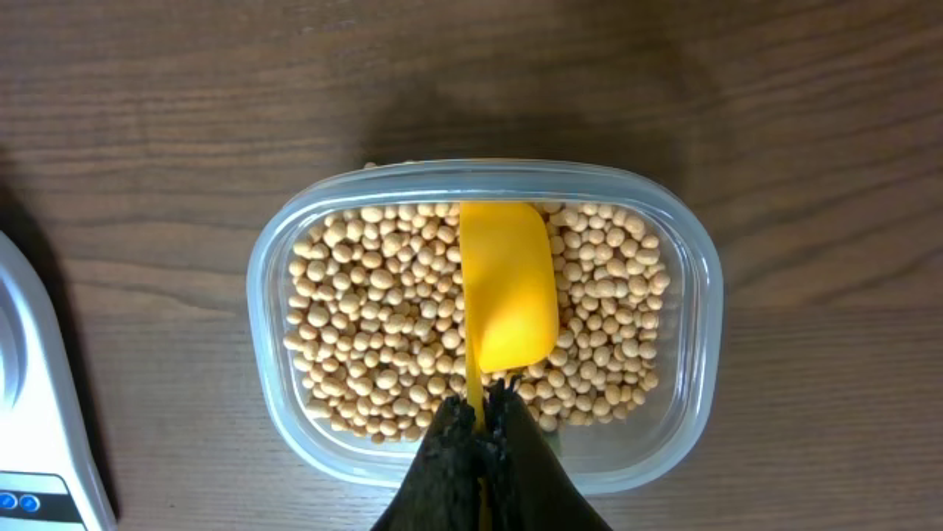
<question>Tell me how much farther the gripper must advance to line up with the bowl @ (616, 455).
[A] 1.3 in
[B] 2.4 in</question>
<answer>B</answer>
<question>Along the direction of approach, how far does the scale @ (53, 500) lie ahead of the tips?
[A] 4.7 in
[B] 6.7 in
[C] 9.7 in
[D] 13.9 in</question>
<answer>A</answer>
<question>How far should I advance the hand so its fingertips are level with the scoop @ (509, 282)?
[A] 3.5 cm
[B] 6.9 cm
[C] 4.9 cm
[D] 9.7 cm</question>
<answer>B</answer>
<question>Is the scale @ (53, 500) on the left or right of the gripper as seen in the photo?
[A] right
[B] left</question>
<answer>B</answer>
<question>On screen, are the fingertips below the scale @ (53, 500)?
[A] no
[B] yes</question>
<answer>A</answer>
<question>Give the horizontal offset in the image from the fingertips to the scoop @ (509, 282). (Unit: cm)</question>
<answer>Right: 1.4 cm.</answer>
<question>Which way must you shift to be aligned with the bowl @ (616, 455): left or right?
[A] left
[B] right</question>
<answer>B</answer>
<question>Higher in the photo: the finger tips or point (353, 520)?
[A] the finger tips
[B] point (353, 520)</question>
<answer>A</answer>
